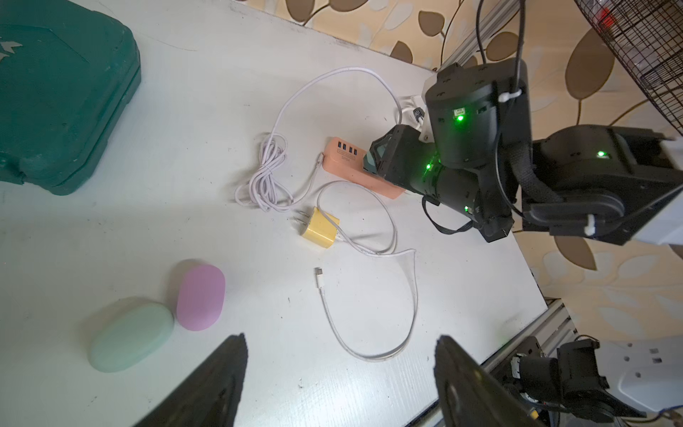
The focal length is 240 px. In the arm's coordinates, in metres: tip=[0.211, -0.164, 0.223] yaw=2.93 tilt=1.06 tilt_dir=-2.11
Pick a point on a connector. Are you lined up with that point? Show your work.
Connector: at (321, 232)
Where the gripper would land if it went straight down: (243, 351)
Gap right in the image ≈ 0.070 m
Gap up in the image ≈ 0.134 m
Image right, in the arm's axes = (cos(yaw), sin(yaw)) = (cos(2.93), sin(2.93)) = (-0.978, 0.210)
Image up, in the arm's axes = (-sin(yaw), cos(yaw)) = (-0.210, -0.978)
Move = gap right × image right + gap up × image up = 0.070 × (-0.978, 0.210) + 0.134 × (-0.210, -0.978) = (-0.097, -0.116) m
New position = tip + move = (0.211, -0.164) + (-0.097, -0.116) = (0.114, -0.280) m
Distance to move = √((-0.097)² + (-0.116)²) = 0.151 m
Lined up (within 0.02 m)? 0.151 ≥ 0.02, so no
